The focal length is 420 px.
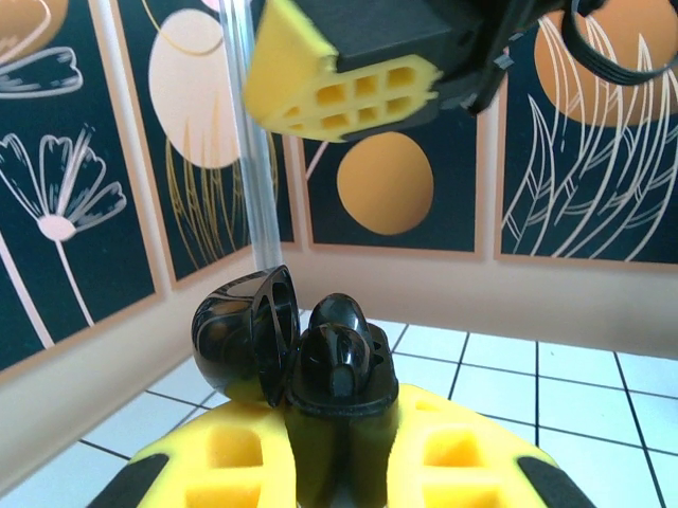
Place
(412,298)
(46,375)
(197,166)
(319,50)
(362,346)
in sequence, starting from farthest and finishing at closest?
(412,298), (197,166), (46,375), (319,50), (362,346)

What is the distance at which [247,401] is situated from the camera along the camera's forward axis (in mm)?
75

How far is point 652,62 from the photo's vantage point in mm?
514

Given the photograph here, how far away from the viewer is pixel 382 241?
0.77 m

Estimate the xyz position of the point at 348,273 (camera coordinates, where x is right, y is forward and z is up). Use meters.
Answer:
(0.022, 0.823, -0.034)

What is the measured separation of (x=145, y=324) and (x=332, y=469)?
2.040 feet

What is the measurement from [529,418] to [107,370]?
0.54 m

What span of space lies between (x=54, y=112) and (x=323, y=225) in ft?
1.51

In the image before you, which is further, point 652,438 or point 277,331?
point 652,438

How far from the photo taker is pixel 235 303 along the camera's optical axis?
77 millimetres

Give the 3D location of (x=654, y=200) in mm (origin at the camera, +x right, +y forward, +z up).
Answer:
(443, 579, 78)

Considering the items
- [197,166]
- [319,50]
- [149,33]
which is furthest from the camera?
[197,166]

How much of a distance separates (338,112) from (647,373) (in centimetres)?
59.6

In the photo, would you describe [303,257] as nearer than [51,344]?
No

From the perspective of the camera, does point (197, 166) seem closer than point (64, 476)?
No

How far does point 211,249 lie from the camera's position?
74.3 cm

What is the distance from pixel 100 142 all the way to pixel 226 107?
0.27 meters

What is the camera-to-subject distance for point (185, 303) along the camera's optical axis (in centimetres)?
69.3

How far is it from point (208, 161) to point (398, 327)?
17.04 inches

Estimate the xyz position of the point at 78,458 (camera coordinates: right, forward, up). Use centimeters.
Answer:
(-29.4, 47.3, -23.1)

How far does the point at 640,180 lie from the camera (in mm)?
578

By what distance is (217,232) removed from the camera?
2.475 feet

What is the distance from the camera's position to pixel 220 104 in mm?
742
